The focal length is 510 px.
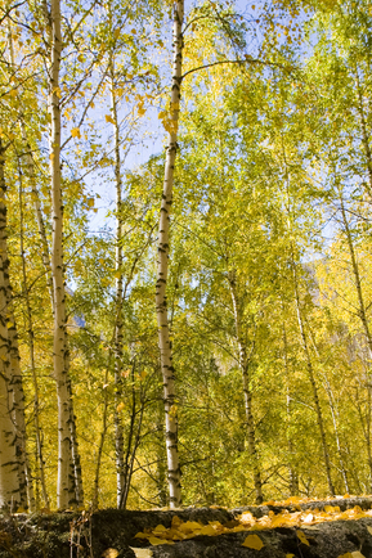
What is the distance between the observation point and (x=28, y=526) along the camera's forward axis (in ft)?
6.15

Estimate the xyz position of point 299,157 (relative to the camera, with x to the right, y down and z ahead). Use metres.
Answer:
(2.33, -2.25, 11.49)

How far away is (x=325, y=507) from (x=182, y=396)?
6.92 metres

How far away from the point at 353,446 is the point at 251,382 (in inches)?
203

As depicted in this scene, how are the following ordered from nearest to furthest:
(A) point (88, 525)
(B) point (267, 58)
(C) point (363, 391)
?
(A) point (88, 525) → (B) point (267, 58) → (C) point (363, 391)

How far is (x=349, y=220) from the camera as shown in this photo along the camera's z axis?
401 inches

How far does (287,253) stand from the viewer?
11346mm

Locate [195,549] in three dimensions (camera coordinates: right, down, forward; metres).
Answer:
(0.03, 1.14, 1.95)

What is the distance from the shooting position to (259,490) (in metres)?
8.85

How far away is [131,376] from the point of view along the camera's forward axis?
612 centimetres

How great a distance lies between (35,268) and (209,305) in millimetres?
3783

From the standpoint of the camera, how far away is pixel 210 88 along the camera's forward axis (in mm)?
11760

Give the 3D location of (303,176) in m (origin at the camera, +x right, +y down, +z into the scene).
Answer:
(2.34, -1.82, 11.06)

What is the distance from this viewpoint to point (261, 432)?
998cm

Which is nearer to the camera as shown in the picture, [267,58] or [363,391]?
[267,58]

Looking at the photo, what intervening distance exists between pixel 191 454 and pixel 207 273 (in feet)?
13.5

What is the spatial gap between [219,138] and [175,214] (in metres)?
1.66

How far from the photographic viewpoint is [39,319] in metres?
10.2

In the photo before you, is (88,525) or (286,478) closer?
(88,525)

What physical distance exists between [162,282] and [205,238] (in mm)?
5277

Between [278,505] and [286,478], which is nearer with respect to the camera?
[278,505]

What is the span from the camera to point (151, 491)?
17.1 metres

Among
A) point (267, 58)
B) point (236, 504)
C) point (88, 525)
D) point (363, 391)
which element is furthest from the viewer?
point (363, 391)
